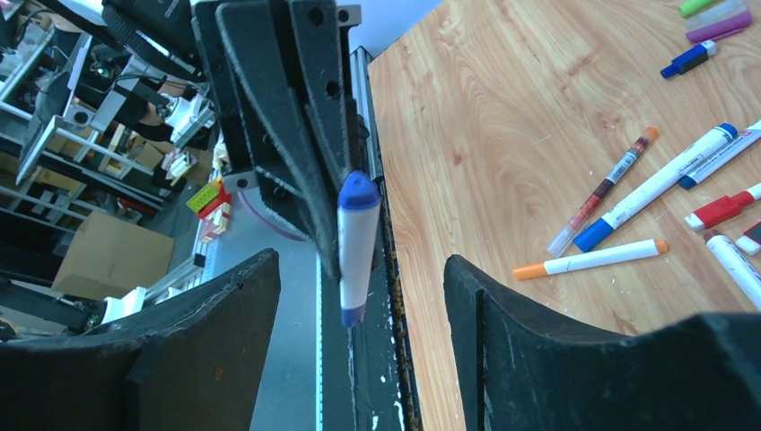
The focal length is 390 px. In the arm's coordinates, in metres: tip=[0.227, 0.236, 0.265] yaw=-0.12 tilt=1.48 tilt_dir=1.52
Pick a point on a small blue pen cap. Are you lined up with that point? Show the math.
Small blue pen cap: pixel (598, 231)
Going straight down, the gripper lands at: (361, 259)
Gap right in the picture ~ 0.058 m
Gap up in the picture ~ 0.100 m
Picture right, in the arm's axes = (cos(yaw), sin(yaw)) = (cos(-0.12), sin(-0.12)) = (0.993, -0.120)
Picture up, in the arm's axes = (-sin(yaw), cos(yaw)) = (0.120, 0.993)
Move = gap right * picture right + gap up * picture up = 0.058 * (0.993, -0.120) + 0.100 * (0.120, 0.993) = (0.070, 0.092) m
Goal = tip + move = (0.227, 0.236) + (0.070, 0.092) = (0.297, 0.328) m
Length of the move = sqrt(0.070**2 + 0.092**2) = 0.116 m
Lined up (within 0.02 m)? 0.116 >= 0.02, so no
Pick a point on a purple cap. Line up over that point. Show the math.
Purple cap: pixel (728, 27)
Going straight down, the gripper lands at: (361, 259)
Gap right in the picture ~ 0.207 m
Gap up in the picture ~ 0.250 m
Picture right, in the arm's axes = (cos(yaw), sin(yaw)) = (cos(-0.12), sin(-0.12)) = (0.993, -0.120)
Picture up, in the arm's axes = (-sin(yaw), cos(yaw)) = (0.120, 0.993)
Move = gap right * picture right + gap up * picture up = 0.207 * (0.993, -0.120) + 0.250 * (0.120, 0.993) = (0.236, 0.223) m
Goal = tip + move = (0.227, 0.236) + (0.236, 0.223) = (0.463, 0.459) m
Length of the move = sqrt(0.236**2 + 0.223**2) = 0.325 m
Lined up already (within 0.02 m)? 0.325 >= 0.02, so no
